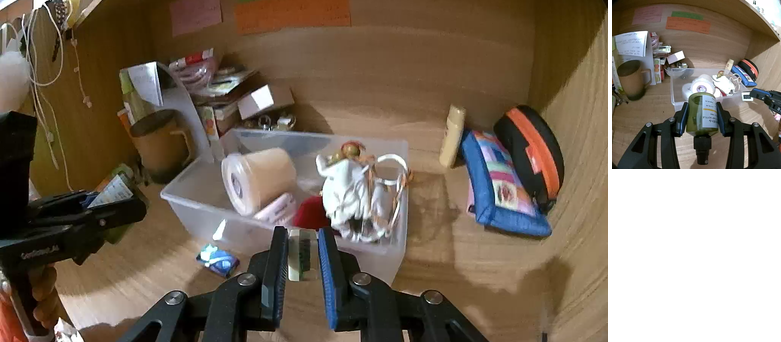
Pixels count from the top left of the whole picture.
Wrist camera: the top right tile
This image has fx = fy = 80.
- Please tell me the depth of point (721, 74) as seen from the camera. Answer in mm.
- 302 millimetres.
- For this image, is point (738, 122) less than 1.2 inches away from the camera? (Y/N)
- N.
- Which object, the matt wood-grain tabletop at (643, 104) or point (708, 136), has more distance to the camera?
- The matt wood-grain tabletop at (643, 104).
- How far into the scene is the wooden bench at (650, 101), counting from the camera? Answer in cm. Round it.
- 24 centimetres.
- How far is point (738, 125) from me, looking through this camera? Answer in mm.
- 63 millimetres.
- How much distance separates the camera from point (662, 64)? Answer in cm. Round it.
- 29 centimetres.
